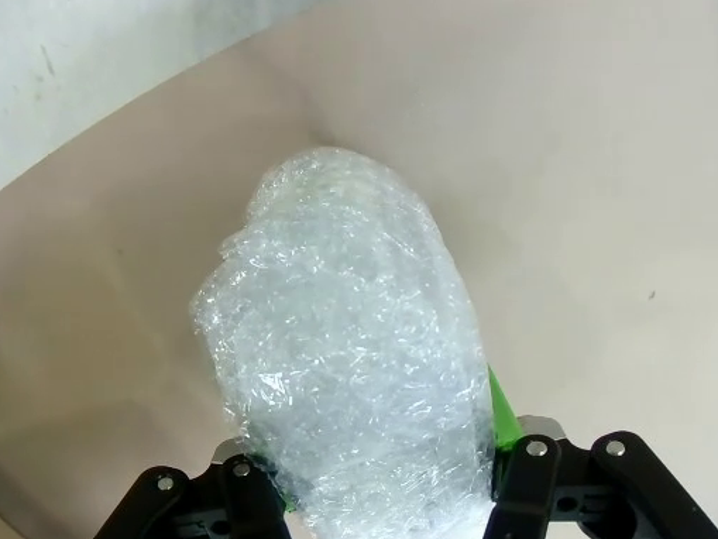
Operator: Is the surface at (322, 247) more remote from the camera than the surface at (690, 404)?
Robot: No.
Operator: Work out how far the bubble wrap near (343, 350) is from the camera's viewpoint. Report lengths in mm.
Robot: Somewhere near 93 millimeters.
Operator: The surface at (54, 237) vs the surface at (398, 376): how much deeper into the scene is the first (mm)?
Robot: Roughly 90 millimeters farther from the camera.
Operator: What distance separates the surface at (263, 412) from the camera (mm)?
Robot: The surface at (263, 412) sits about 95 millimeters away.
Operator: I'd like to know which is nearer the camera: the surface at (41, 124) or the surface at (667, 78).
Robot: That's the surface at (667, 78).
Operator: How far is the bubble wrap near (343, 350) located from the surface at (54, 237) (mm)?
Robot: Approximately 157 millimeters.
